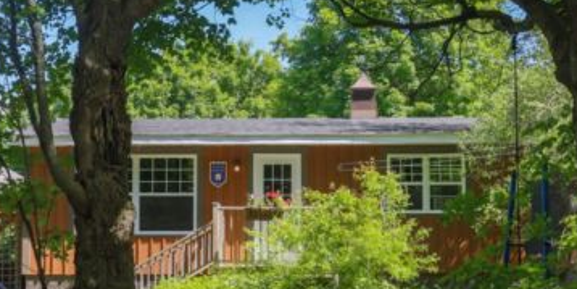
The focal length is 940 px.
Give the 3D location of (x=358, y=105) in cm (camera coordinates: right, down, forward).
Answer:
(171, -94, 2291)

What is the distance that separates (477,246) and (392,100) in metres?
14.8

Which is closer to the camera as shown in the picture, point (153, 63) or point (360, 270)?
point (153, 63)

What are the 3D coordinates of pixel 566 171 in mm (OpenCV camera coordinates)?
(2324, 229, 7803)

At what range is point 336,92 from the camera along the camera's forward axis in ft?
111

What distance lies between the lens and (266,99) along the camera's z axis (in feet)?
144

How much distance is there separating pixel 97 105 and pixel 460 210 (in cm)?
258

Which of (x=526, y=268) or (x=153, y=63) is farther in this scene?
(x=153, y=63)

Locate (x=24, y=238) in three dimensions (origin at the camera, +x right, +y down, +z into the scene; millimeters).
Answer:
(-5062, 1798, 18134)

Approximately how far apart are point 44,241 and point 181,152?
38.3 ft

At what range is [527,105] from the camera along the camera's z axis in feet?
53.7

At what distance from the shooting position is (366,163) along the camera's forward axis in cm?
1803

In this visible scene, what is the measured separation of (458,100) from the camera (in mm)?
32096

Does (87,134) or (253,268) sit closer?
(87,134)

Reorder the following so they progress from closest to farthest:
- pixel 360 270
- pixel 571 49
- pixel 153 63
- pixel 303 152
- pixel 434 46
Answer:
pixel 571 49 → pixel 153 63 → pixel 360 270 → pixel 303 152 → pixel 434 46

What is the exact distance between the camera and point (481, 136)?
16639 millimetres

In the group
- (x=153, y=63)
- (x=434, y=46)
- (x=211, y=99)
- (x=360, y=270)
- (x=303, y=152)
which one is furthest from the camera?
(x=211, y=99)

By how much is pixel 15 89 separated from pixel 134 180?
11.6m

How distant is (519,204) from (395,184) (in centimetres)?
774

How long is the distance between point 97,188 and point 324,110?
29.2m

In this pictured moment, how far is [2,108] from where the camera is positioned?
22.3 ft

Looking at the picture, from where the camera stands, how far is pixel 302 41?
36.3 metres

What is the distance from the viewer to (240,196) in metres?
18.3
